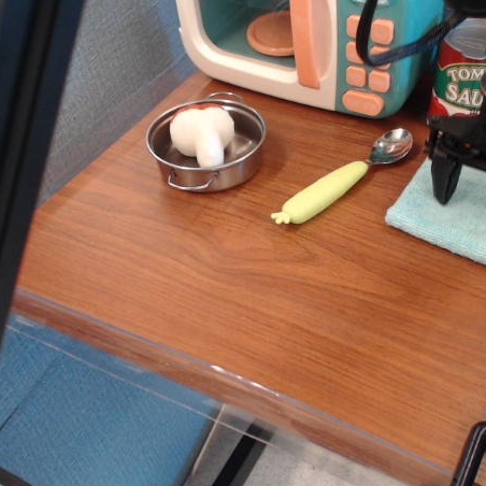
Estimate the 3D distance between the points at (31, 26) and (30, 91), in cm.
1.4
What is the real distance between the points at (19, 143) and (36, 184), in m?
0.01
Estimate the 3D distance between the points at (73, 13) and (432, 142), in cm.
36.1
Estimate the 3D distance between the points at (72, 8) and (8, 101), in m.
0.03
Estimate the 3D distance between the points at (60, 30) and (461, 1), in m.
0.22
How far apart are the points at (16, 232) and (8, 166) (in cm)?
1.8
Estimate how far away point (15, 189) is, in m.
0.15
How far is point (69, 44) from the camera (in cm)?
14.8
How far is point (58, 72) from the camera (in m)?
0.15
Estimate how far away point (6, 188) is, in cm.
15.2
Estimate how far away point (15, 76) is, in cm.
14.1
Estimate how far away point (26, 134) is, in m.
0.15
